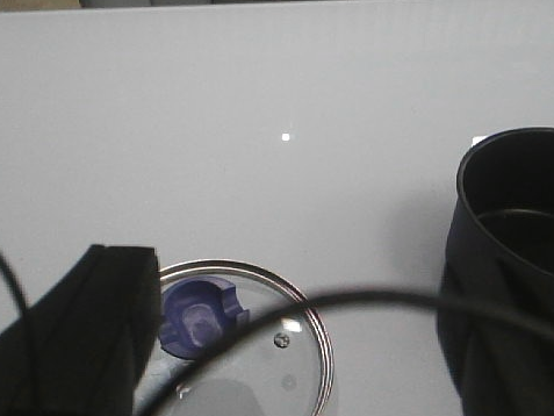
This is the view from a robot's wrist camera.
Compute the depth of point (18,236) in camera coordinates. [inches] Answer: 19.5 inches
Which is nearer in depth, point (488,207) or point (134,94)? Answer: Point (488,207)
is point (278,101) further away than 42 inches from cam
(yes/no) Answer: No
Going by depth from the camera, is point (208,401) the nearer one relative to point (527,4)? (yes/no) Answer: Yes
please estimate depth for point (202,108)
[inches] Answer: 24.9 inches
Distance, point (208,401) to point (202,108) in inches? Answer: 13.4 inches
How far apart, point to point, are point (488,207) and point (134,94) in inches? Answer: 15.8 inches
